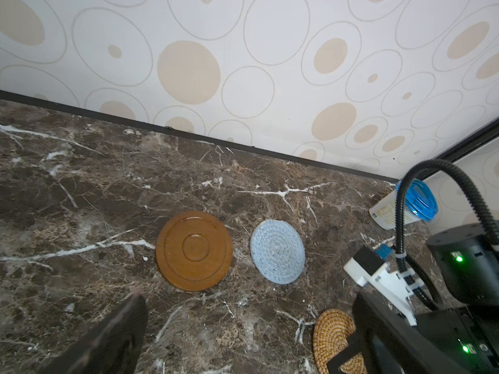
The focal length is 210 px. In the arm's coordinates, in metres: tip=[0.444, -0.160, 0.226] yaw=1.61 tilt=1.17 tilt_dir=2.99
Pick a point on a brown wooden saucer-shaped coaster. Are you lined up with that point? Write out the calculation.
Brown wooden saucer-shaped coaster: pixel (193, 250)
Going straight down, the gripper lands at: (177, 340)
Gap right in the picture ≈ 0.002 m
Gap up in the picture ≈ 0.100 m
Picture right, in the arm's axes = (cos(yaw), sin(yaw)) = (cos(1.61), sin(1.61)) = (-0.039, 0.999)
Picture up, in the arm's axes = (-sin(yaw), cos(yaw)) = (-0.999, -0.039)
Move = gap right × picture right + gap up × picture up = 0.002 × (-0.039, 0.999) + 0.100 × (-0.999, -0.039) = (-0.100, -0.002) m
Target = tip + move = (0.444, -0.160) + (-0.100, -0.002) = (0.344, -0.162) m
Distance to move = √((-0.100)² + (-0.002)²) = 0.100 m
Lined up (within 0.02 m)? 0.100 ≥ 0.02, so no
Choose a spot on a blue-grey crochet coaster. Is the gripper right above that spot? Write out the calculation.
Blue-grey crochet coaster: pixel (276, 244)
Going straight down, the gripper lands at: (177, 340)
Gap right in the picture ≈ 0.140 m
Gap up in the picture ≈ 0.131 m
Picture right, in the arm's axes = (cos(yaw), sin(yaw)) = (cos(1.61), sin(1.61)) = (-0.039, 0.999)
Picture up, in the arm's axes = (-sin(yaw), cos(yaw)) = (-0.999, -0.039)
Move = gap right × picture right + gap up × picture up = 0.140 × (-0.039, 0.999) + 0.131 × (-0.999, -0.039) = (-0.136, 0.135) m
Target = tip + move = (0.444, -0.160) + (-0.136, 0.135) = (0.308, -0.025) m
Distance to move = √((-0.136)² + 0.135²) = 0.192 m
Lined up (within 0.02 m)? 0.192 ≥ 0.02, so no
